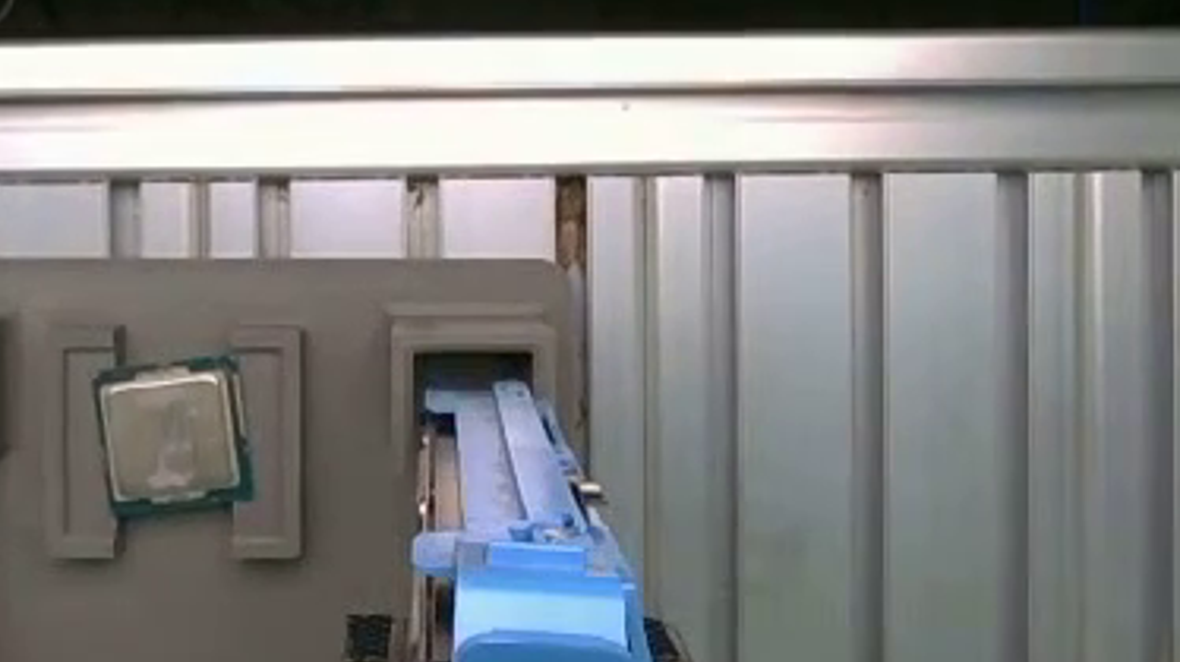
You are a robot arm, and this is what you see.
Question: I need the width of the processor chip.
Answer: The real-world width of the processor chip is close to 35 mm.

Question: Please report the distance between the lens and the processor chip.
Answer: As far as I can tell, the processor chip is 315 mm from the camera.

